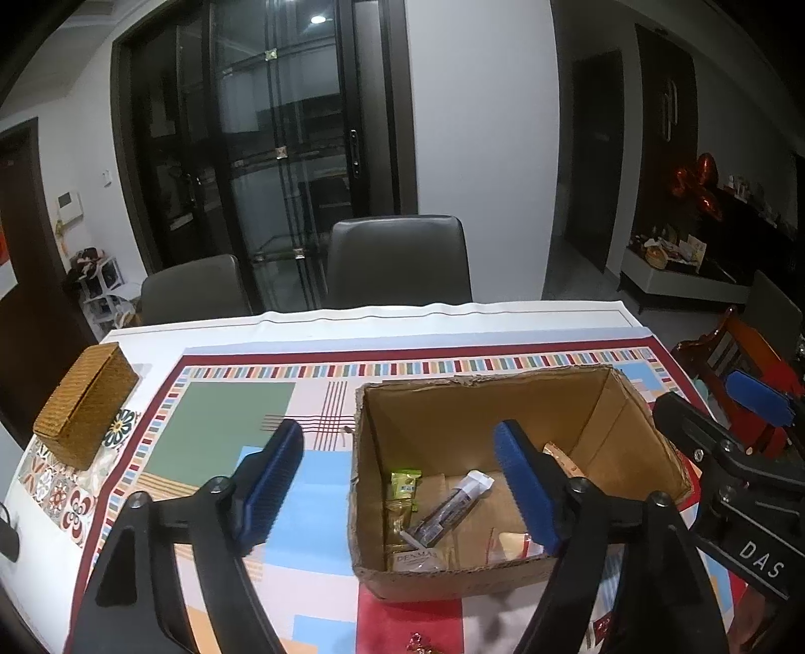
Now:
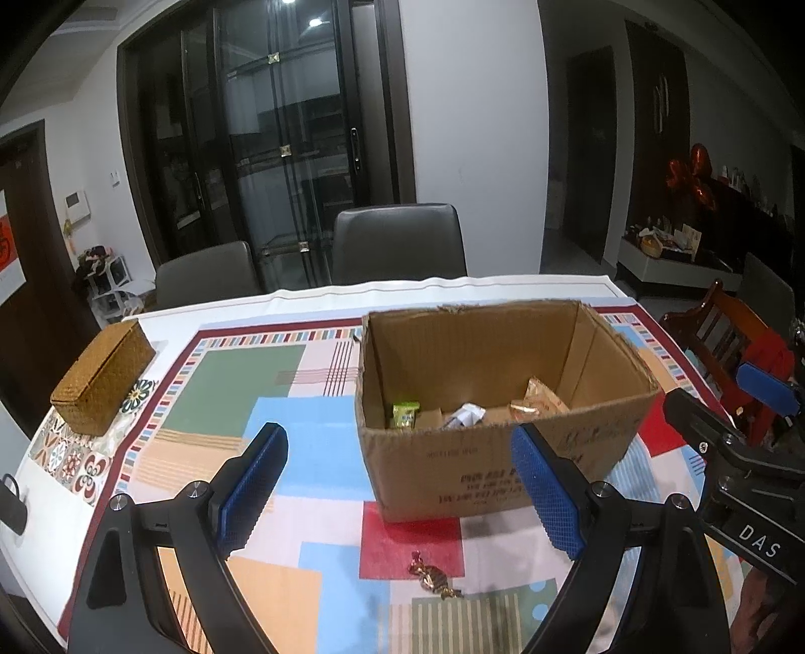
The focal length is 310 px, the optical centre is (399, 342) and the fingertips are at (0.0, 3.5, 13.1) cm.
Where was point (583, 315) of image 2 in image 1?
[613, 382]
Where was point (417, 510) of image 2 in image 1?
[416, 593]
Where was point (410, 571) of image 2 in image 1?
[409, 650]
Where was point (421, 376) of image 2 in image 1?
[423, 444]
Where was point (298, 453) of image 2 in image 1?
[287, 515]
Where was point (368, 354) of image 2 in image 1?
[363, 428]
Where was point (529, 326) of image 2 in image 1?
[552, 393]
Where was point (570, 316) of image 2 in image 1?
[597, 382]
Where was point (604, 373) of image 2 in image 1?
[629, 448]
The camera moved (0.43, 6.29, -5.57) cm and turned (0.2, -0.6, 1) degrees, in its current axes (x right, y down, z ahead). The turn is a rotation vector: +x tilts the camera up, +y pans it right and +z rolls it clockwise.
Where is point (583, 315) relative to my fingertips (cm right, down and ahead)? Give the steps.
In image 1: (613, 382)
Lens distortion: too large to triangulate
Depth ≈ 28.7 cm
Right of the camera ≈ 19.6 cm
Down from the camera ≈ -2.9 cm
Offset = (right, down, depth) − fingertips = (19.6, -2.9, 28.7) − (0.0, 3.5, 13.1) = (19.6, -6.4, 15.6) cm
Is that point where the fingertips would close? no
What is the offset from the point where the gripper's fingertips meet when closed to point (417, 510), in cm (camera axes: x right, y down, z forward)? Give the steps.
In image 1: (416, 593)
Lens distortion: too large to triangulate
Depth ≈ 24.4 cm
Right of the camera ≈ 1.7 cm
Down from the camera ≈ 14.9 cm
Offset = (right, down, depth) − fingertips = (1.7, 14.9, 24.4) − (0.0, 3.5, 13.1) = (1.7, 11.4, 11.3) cm
Is that point where the fingertips would close? no
